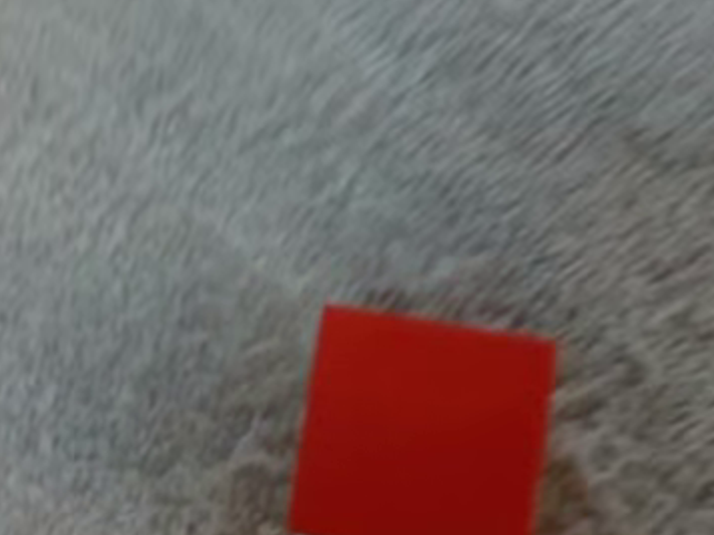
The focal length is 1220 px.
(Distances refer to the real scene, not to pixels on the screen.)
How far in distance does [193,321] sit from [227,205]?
0.024 metres

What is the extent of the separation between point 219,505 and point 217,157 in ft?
0.224

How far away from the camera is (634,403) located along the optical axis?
228 millimetres

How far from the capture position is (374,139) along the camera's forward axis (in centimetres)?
24.1

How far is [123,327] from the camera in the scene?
23.8 centimetres

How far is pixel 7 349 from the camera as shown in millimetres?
239

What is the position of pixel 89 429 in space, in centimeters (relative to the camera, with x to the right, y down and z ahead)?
(-5.2, 3.1, 23.5)

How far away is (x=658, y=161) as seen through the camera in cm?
23.6

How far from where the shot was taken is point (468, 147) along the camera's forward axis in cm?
23.9

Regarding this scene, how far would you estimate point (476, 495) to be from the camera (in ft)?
0.624

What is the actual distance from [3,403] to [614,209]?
0.407ft

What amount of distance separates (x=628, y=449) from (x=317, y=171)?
0.080 m

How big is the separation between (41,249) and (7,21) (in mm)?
48

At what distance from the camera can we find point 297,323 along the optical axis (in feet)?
0.773

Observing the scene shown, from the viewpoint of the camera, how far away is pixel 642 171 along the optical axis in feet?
0.774

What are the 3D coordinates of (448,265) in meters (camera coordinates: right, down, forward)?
(0.018, 0.000, 0.235)

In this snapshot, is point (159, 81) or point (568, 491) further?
point (159, 81)

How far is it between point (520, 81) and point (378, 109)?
28mm

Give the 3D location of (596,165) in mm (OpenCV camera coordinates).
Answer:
(46, -19, 237)

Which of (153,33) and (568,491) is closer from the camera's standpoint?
(568,491)
